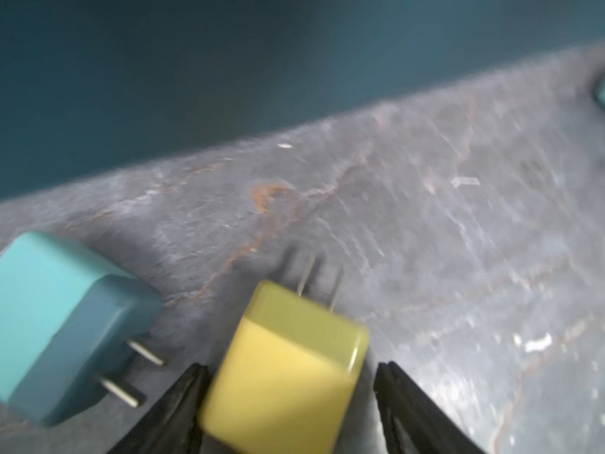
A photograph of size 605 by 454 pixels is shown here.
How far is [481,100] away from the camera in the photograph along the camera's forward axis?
145 mm

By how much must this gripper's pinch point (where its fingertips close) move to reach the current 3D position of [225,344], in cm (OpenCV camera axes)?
(-2.7, -0.8, 0.5)

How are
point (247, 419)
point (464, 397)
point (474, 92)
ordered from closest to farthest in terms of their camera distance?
point (247, 419) → point (464, 397) → point (474, 92)

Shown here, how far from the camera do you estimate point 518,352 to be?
0.11m

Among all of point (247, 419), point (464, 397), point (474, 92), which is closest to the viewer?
point (247, 419)

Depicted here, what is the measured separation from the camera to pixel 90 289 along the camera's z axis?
0.249 ft

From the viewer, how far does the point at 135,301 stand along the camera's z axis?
3.17 inches

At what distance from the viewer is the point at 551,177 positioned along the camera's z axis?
0.14 m

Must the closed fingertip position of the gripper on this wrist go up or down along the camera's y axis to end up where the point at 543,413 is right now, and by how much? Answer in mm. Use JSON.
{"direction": "down", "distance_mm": 20}

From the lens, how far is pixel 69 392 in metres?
0.07

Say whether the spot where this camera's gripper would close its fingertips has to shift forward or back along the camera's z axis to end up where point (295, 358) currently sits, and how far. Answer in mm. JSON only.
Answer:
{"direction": "back", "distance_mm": 18}

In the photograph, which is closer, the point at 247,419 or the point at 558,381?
the point at 247,419

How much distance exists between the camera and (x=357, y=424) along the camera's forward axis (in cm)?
9.9

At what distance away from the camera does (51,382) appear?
6.9 cm

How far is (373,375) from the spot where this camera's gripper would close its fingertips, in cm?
3.4

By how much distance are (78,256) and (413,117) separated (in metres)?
0.16

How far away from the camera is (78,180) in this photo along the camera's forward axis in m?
0.11

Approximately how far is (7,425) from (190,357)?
65 millimetres

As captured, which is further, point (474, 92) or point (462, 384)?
point (474, 92)

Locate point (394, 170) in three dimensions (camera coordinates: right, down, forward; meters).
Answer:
(0.045, -0.026, 0.128)

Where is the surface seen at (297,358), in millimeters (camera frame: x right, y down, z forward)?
(-2, 38, 77)

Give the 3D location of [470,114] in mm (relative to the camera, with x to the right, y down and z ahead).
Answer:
(90, -57, 142)

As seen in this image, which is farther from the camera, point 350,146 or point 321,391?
point 350,146

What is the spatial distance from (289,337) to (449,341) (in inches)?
2.96

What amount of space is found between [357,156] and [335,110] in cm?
2.5

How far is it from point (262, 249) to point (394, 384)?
2.62 inches

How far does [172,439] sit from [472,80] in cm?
20.1
